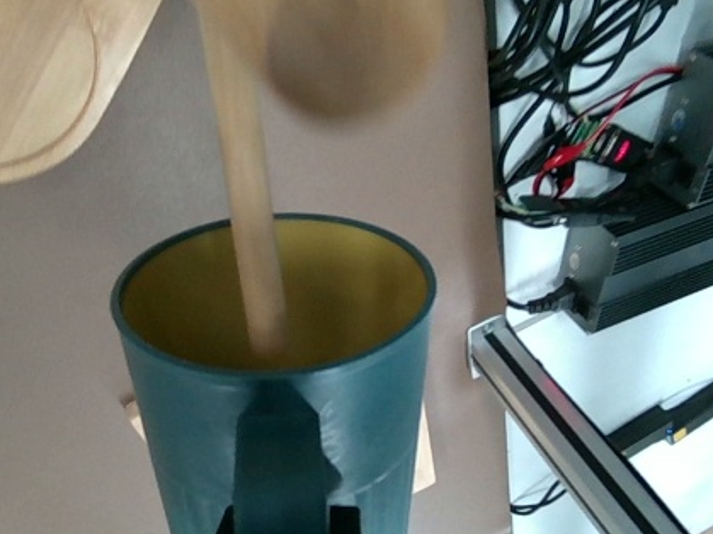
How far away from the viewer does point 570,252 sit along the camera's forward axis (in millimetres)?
622

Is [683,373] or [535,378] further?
[683,373]

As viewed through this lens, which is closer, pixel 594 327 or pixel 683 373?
pixel 594 327

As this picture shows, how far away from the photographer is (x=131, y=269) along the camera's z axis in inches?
6.80

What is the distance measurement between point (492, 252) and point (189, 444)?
18.00 inches

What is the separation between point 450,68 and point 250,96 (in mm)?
336

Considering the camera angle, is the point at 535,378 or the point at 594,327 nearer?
the point at 535,378

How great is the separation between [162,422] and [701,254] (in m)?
0.61

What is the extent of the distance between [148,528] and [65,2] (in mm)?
480

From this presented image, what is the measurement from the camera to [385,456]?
0.534 feet

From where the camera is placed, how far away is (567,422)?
0.55m

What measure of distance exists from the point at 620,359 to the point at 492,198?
39.2 centimetres

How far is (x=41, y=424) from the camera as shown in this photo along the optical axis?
474mm

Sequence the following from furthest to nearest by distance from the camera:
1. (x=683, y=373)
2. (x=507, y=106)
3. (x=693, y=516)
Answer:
(x=693, y=516) → (x=683, y=373) → (x=507, y=106)

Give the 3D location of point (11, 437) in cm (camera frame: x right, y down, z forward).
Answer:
(-25.6, 12.6, 46.9)

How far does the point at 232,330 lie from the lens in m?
0.20

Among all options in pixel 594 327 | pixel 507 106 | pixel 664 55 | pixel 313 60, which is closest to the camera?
pixel 313 60

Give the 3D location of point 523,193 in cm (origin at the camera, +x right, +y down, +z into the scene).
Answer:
(13.7, -6.0, 55.4)

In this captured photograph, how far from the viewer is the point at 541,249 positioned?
0.61 metres

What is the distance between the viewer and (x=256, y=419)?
0.441 ft

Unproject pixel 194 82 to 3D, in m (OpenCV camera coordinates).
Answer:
(-0.091, -0.103, 0.376)

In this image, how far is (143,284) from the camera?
17.6cm

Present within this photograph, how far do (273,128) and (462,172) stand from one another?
0.523 feet
